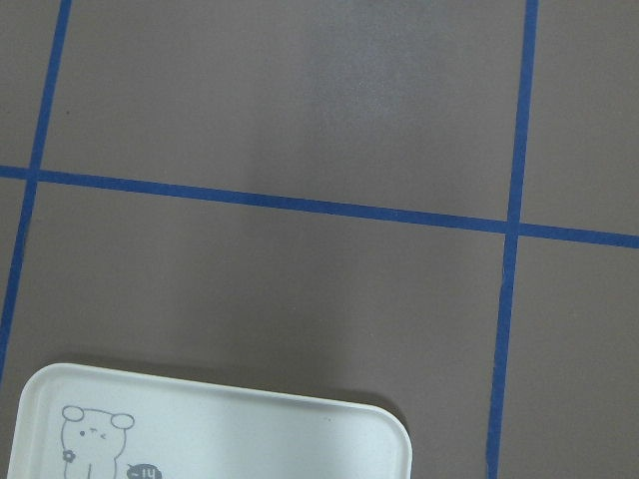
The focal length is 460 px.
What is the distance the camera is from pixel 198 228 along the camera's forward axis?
38.5 cm

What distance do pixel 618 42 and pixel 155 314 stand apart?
0.447 metres

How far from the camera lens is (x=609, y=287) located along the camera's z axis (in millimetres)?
366

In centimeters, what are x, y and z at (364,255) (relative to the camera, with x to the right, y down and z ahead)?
(3.7, 1.5, 37.7)

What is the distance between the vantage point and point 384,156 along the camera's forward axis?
383mm

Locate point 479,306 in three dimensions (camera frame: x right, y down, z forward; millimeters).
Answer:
(128, 55, 370)

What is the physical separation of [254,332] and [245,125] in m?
0.174

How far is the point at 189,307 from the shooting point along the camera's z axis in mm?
380

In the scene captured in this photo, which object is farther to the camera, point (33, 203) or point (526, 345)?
point (33, 203)

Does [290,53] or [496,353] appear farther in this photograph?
[290,53]

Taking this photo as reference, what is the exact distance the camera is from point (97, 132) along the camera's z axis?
15.59 inches

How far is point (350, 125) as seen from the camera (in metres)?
0.387

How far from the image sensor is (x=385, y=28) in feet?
1.287

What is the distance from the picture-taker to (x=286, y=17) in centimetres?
39.7

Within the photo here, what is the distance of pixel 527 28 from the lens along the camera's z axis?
38.7 centimetres

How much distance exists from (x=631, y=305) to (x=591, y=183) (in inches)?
4.03

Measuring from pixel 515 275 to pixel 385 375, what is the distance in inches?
5.18

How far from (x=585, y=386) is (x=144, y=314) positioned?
1.176ft

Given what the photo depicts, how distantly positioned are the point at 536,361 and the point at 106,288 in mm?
355

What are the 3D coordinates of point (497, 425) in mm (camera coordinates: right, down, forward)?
(140, 148, 361)

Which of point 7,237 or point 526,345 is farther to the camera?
point 7,237
